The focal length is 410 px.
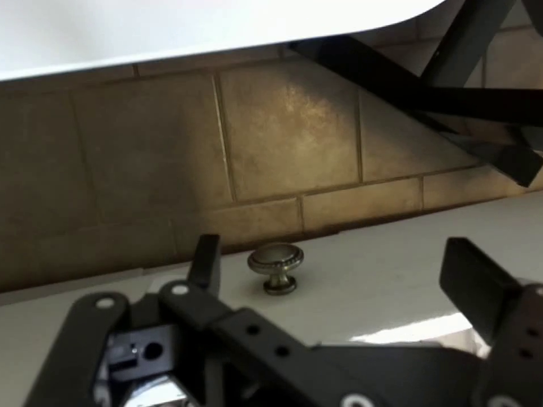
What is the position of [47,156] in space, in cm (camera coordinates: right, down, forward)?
(-47.2, -9.8, 85.3)

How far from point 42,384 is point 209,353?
34 millimetres

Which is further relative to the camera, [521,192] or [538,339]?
[521,192]

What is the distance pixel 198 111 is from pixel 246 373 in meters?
0.842

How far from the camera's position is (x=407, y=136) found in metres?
0.983

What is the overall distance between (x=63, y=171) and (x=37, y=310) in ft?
0.958

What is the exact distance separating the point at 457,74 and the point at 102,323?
0.944 m

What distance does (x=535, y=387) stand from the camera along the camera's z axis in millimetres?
75

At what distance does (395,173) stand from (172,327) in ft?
3.132

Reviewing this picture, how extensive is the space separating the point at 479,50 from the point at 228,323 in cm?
96.0

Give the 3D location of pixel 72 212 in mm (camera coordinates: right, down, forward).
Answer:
(-440, 21, 896)

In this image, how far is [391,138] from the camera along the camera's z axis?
3.207 ft

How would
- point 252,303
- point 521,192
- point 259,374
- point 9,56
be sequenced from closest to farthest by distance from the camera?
point 259,374
point 9,56
point 252,303
point 521,192

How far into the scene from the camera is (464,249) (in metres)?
0.148

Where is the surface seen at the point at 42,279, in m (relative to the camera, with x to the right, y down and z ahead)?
(-0.524, 0.174, 0.927)

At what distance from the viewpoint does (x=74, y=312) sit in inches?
4.00

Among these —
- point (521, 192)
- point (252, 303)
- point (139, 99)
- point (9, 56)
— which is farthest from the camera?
point (521, 192)

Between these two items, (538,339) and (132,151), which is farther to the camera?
(132,151)

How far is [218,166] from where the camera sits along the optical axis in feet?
3.023

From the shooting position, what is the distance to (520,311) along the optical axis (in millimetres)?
105

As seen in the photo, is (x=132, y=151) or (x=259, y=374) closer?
(x=259, y=374)

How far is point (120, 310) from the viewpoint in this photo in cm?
10.2

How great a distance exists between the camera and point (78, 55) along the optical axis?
14.3 centimetres
